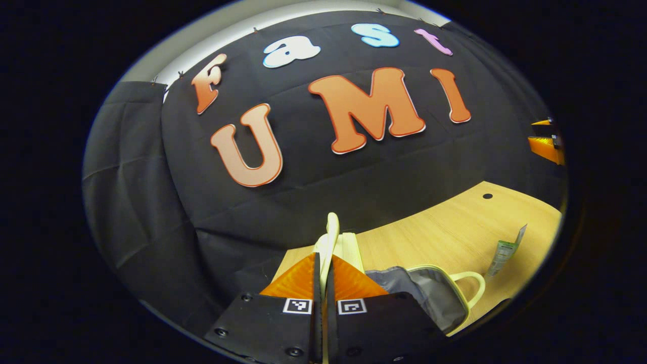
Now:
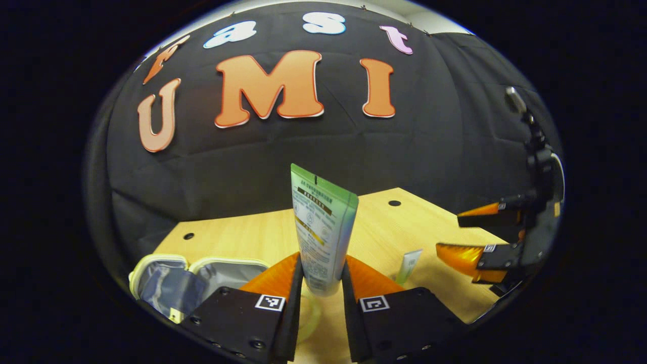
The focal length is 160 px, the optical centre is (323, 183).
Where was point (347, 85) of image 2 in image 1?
[432, 98]
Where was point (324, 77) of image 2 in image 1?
[412, 91]
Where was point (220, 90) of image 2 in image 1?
[326, 115]
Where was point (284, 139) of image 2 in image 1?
[402, 156]
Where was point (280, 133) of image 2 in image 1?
[396, 151]
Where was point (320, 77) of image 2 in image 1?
[410, 93]
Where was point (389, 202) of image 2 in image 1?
[483, 196]
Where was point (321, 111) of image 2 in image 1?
[424, 126]
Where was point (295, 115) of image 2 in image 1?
[405, 133]
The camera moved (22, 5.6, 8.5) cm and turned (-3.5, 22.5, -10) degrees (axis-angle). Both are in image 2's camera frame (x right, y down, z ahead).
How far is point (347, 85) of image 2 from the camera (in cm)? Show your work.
Match in image 1: (432, 98)
Lens distortion: too large to triangulate
Depth ≈ 49.8 cm
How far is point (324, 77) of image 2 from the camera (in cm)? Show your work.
Match in image 1: (412, 91)
Lens distortion: too large to triangulate
Depth ≈ 46.2 cm
